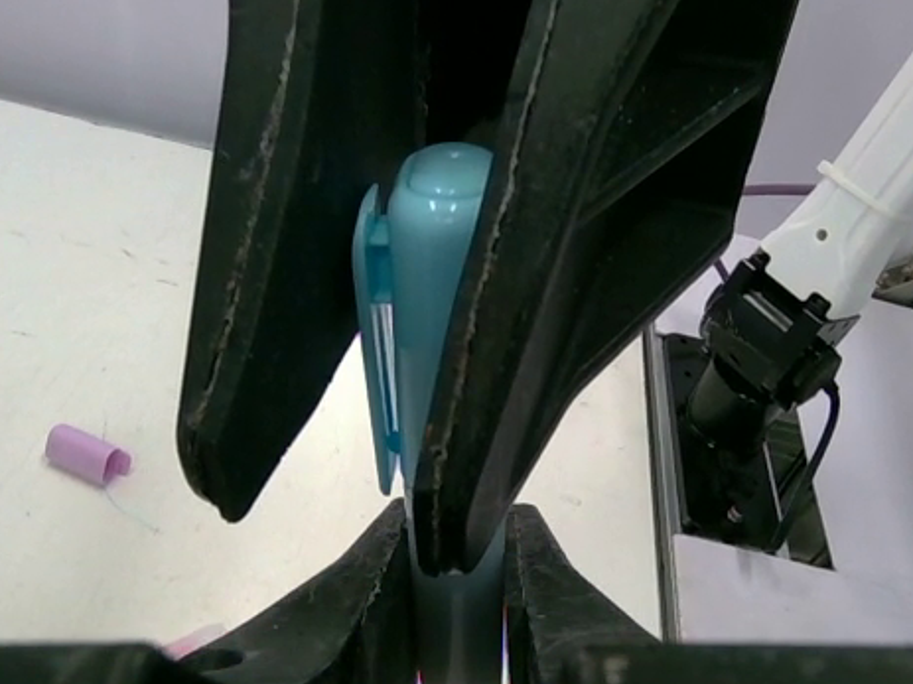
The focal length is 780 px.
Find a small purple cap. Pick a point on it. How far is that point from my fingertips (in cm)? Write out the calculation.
Where the fingertips would meet: at (466, 520), depth ≈ 14.9 cm
Small purple cap: at (71, 450), depth ≈ 43.5 cm
Forward = object depth - fingertip depth = 43.5 - 14.9 = 28.6 cm
Right of the fingertips ≈ -23.4 cm
Down from the fingertips ≈ -0.7 cm
Straight-line distance = sqrt(forward^2 + right^2 + down^2) = sqrt(28.6^2 + (-23.4)^2 + (-0.7)^2) = 37.0 cm
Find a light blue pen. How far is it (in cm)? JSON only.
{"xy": [411, 249], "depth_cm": 8.3}
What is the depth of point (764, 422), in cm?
54.4
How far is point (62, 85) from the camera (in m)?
0.712
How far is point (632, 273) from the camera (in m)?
0.107
